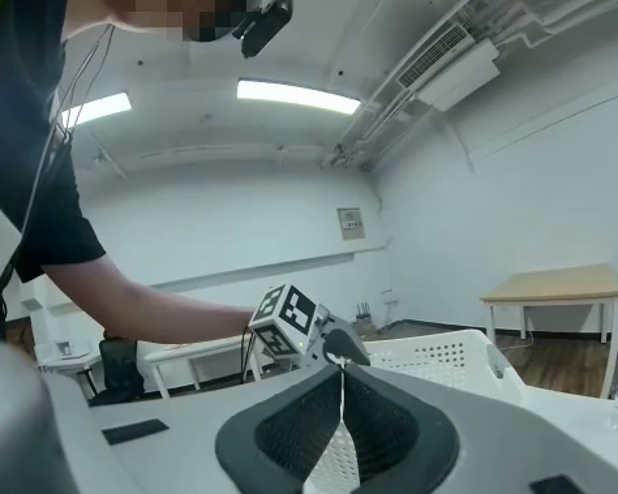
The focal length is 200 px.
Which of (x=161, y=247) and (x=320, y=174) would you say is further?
(x=320, y=174)

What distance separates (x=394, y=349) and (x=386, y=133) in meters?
3.480

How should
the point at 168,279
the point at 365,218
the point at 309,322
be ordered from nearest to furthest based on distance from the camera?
1. the point at 309,322
2. the point at 168,279
3. the point at 365,218

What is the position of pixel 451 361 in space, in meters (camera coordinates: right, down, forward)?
(0.296, 0.240, 0.307)

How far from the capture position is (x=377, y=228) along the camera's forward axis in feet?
10.943

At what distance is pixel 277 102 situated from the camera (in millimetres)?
2196

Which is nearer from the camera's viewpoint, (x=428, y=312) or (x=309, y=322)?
(x=309, y=322)

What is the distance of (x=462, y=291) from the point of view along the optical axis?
2.070 metres

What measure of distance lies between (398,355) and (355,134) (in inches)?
127.90

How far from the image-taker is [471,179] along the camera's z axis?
6.056ft

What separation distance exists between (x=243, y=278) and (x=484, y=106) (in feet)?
12.062

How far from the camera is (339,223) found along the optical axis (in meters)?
3.138

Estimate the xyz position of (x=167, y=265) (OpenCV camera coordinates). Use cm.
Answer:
(-182.8, 19.5, 233.9)

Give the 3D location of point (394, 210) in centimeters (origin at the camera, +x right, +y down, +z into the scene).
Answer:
(141.6, -64.0, 311.8)

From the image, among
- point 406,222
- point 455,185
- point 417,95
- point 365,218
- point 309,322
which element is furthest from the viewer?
point 365,218

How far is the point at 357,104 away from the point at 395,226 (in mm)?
1990

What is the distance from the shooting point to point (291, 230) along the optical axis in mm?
2892

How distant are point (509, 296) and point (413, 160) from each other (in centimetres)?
238.1

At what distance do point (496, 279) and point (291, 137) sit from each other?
3.245m

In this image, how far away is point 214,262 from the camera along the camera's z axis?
251.8 centimetres

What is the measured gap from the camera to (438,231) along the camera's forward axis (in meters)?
2.367

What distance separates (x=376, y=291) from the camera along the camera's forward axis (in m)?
3.117

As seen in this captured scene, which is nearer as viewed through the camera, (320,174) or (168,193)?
(168,193)
